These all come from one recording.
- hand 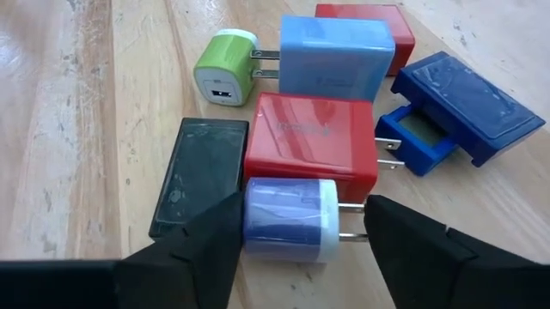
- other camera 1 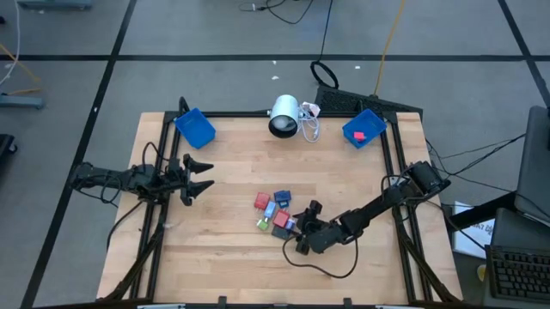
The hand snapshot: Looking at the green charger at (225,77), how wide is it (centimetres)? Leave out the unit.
3.1
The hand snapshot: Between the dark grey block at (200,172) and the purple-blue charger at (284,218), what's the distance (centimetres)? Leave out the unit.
4.4
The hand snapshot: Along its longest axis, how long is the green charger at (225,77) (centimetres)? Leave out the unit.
4.5
